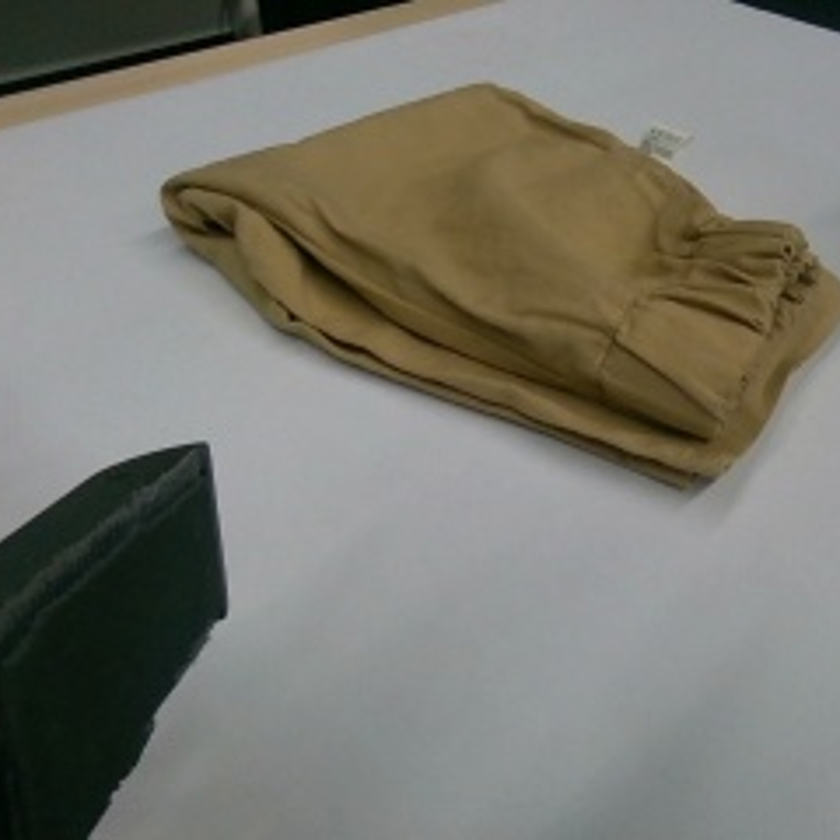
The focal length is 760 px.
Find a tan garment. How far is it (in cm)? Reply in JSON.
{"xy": [470, 243], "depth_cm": 26.5}
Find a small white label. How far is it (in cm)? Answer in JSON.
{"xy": [663, 145], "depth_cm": 32.7}
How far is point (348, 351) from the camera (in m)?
0.25
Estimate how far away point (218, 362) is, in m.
0.25
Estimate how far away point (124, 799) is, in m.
0.15
